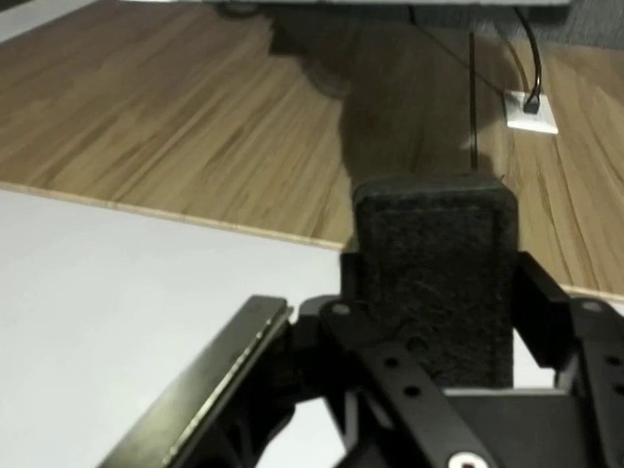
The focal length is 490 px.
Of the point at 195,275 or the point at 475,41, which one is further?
the point at 475,41

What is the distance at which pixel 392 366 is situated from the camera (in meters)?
0.093

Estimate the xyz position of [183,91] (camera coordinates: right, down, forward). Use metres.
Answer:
(-0.214, -0.241, 0.845)

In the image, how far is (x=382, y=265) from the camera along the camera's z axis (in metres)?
0.157

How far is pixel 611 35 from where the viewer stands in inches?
43.93

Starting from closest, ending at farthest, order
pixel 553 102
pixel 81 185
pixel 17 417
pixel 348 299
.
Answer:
pixel 348 299
pixel 17 417
pixel 81 185
pixel 553 102

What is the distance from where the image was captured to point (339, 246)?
1.812ft

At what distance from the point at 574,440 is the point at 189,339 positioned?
41.3cm

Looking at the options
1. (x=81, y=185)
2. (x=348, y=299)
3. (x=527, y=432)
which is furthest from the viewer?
(x=81, y=185)

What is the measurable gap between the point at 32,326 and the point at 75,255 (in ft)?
0.313

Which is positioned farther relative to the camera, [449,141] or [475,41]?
[475,41]

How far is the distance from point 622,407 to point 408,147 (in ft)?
2.193

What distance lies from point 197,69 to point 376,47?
0.386 meters

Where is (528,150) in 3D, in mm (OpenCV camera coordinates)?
(335, -130, 733)

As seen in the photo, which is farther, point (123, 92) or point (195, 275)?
point (123, 92)

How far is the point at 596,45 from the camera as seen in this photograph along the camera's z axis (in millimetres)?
1136

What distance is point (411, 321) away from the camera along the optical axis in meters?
0.156

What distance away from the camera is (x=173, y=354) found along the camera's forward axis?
44.5 centimetres

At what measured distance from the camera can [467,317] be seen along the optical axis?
15.4 cm

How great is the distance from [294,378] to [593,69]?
45.26 inches

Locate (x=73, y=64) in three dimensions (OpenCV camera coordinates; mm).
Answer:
(-426, -306, 920)

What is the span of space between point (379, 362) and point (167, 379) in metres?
0.373

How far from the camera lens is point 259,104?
32.24 inches
